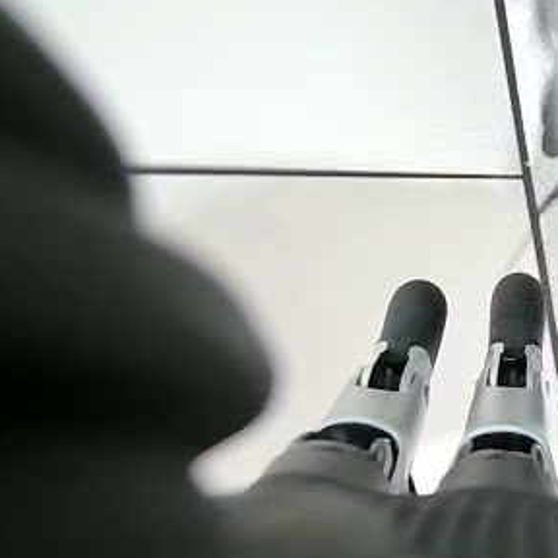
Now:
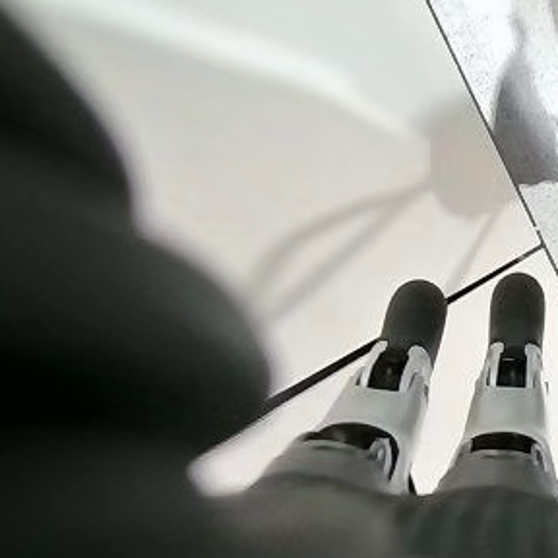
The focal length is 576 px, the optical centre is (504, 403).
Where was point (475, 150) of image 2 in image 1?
[480, 61]
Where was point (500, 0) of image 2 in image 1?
out of view
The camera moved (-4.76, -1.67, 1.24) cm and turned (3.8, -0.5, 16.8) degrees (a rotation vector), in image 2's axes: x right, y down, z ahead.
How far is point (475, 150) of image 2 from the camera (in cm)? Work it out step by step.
In image 1: (480, 61)
Lens distortion: small
Without the rotation = (480, 61) rotated by (-3.8, 0.5, -16.8) degrees = (397, 130)
Parallax in x = 397 − 475 = -78 px
Pixels from centre = 397 − 504 = -107 px
Depth = (focal length × move right − pixels from centre × move ahead) ÷ parallax = (576 × (-4.76) − (-107) × 1.24) ÷ (-78) = (-2741.76 − (-132.68)) ÷ (-78) = -2609.08 ÷ (-78) = 33.4 cm
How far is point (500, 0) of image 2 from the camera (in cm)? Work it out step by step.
In image 1: out of view, so can't triangulate
Depth ≈ 39.0 cm
